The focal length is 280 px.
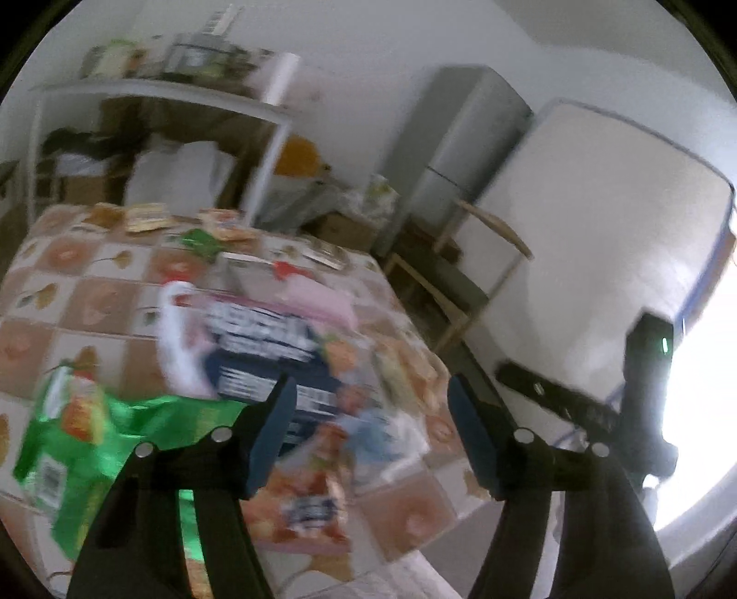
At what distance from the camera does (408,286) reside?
143.3 centimetres

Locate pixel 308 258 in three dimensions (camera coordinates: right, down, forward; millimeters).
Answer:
(-115, -99, 529)

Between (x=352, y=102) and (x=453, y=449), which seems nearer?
(x=453, y=449)

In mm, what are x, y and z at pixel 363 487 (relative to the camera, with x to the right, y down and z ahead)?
(-5, 166, 228)

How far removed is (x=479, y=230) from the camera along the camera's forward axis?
1.67m

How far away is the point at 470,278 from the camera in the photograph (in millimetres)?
1665

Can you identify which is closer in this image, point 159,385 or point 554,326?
point 159,385

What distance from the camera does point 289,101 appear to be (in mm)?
677

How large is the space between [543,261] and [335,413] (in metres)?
1.48

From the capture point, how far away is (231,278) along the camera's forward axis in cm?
33.4

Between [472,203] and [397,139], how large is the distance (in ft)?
2.59

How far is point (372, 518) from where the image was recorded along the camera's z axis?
0.670ft

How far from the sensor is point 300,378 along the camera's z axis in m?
0.19

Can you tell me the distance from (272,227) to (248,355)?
48.88 inches

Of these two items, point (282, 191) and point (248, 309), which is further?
point (282, 191)

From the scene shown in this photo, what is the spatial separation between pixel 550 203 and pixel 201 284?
1668mm

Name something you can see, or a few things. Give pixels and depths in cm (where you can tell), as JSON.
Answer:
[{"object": "grey fridge", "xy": [456, 152], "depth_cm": 157.6}, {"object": "green snack bag", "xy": [105, 443]}]

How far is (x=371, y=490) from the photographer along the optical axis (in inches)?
8.98
